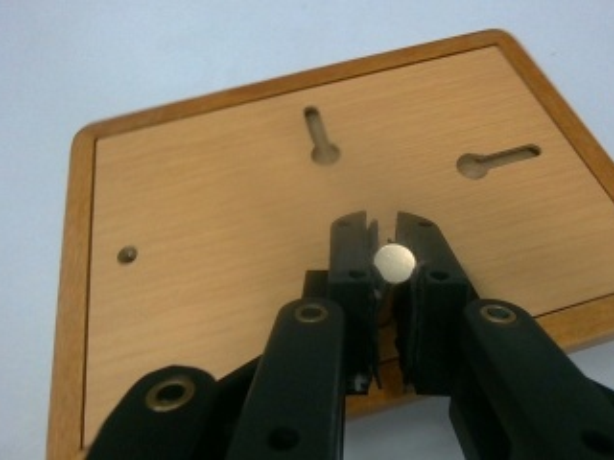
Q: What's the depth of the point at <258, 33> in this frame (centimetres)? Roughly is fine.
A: Roughly 20 centimetres.
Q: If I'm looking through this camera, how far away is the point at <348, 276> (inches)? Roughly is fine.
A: Looks like 3 inches.
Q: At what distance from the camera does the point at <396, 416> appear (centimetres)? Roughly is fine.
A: 12 centimetres, roughly.
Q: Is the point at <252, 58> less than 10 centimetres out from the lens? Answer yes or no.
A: No
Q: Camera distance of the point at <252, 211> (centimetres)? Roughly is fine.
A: Looks like 14 centimetres.
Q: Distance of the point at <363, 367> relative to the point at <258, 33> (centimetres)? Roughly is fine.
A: Roughly 18 centimetres in a straight line.
